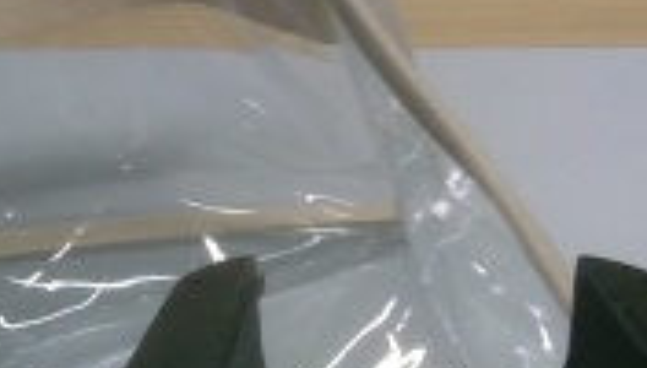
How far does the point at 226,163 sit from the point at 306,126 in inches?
1.64

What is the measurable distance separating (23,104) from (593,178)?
257 millimetres

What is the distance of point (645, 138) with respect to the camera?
39.8 centimetres

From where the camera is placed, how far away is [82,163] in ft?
1.072

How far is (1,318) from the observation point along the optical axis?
0.954 feet

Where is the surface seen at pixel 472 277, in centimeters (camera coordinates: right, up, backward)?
(6.5, -4.1, -34.3)

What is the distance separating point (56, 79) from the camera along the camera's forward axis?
0.344 meters

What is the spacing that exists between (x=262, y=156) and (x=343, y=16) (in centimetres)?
19.5

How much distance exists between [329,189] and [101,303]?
0.347 ft

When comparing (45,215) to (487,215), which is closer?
(45,215)

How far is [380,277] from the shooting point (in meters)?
0.332

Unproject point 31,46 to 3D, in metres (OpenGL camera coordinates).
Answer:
(-0.124, 0.058, -0.349)

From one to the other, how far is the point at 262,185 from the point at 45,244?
0.090 meters

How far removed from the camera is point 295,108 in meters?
0.361

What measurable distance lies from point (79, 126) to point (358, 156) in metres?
0.119

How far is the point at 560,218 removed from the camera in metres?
0.365

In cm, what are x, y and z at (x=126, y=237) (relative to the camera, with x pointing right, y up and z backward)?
(-7.7, -2.1, -31.5)

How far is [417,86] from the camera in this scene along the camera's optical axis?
0.473ft

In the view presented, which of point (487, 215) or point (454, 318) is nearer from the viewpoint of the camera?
point (454, 318)

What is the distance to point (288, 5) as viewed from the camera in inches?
9.26
